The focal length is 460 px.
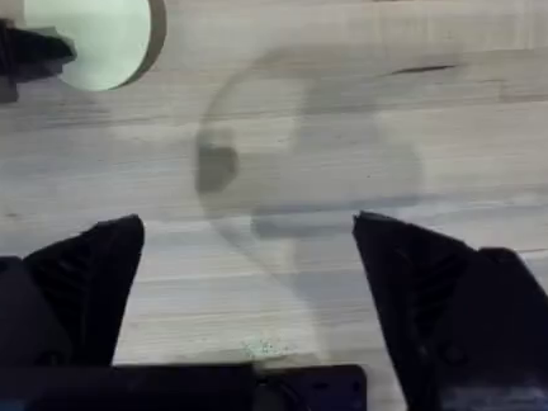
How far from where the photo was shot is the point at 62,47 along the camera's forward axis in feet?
1.16

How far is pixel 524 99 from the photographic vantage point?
0.42m

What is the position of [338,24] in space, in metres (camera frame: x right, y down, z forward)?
(0.054, -0.154, 0.393)

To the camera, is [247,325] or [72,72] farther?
[247,325]

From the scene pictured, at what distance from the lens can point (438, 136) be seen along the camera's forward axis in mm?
419

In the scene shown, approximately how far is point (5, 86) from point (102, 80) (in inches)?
3.50

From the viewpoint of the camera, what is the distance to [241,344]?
0.45 meters

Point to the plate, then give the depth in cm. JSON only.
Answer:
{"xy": [94, 23], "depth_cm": 36.5}

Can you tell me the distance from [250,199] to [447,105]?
0.627 ft

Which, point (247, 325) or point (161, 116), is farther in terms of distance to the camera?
point (247, 325)

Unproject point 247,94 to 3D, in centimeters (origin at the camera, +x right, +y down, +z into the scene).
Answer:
(-2.3, -9.7, 40.0)

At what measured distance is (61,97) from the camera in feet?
1.28

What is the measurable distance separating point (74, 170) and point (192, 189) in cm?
10.6

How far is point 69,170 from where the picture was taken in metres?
0.40

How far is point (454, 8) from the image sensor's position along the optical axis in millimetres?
397

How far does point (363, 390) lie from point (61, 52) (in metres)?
0.40

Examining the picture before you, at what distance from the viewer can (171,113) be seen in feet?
1.31
